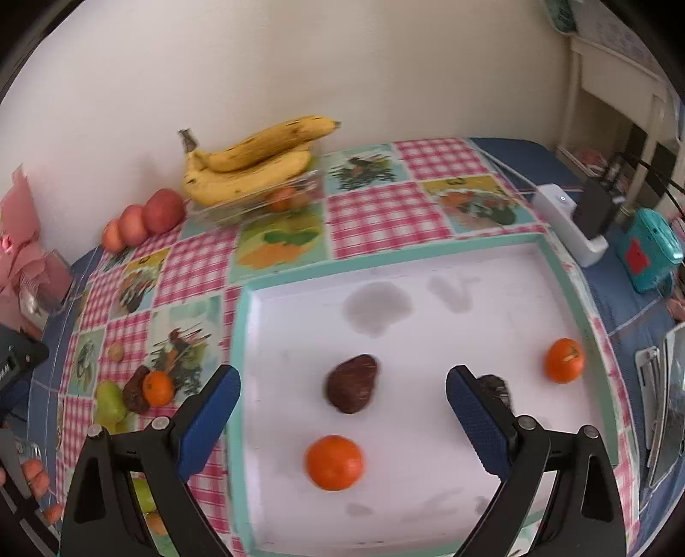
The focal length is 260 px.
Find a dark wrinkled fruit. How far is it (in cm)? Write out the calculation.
Location: (350, 384)
Edges: (329, 374), (373, 389)
Size in the image = sqrt((373 - 329)**2 + (389 - 374)**2) = 46 px
True size ~ 3.2 cm
Distance from the camera = focal length * true size / size in the image = 260 * 3.2 / 46 = 18.1 cm
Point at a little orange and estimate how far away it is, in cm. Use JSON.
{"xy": [334, 461], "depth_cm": 13.8}
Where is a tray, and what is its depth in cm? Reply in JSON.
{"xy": [488, 304], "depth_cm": 20.4}
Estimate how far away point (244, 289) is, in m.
0.224
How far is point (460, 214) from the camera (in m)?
0.262
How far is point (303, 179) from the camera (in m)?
0.263
